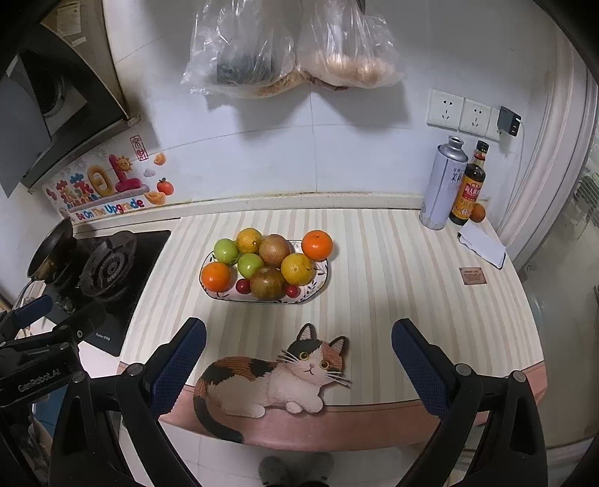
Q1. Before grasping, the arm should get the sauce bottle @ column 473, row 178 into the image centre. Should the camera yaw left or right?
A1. Right.

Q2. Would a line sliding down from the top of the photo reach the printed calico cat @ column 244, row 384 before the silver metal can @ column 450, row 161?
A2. No.

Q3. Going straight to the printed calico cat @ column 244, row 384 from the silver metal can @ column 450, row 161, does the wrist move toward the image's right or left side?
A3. Left.

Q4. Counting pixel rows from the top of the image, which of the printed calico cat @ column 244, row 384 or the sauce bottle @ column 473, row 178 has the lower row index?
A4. The sauce bottle.

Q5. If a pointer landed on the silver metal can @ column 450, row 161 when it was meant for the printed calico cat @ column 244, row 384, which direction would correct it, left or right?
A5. Left.

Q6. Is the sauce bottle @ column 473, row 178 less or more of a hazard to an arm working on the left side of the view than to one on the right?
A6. Less.

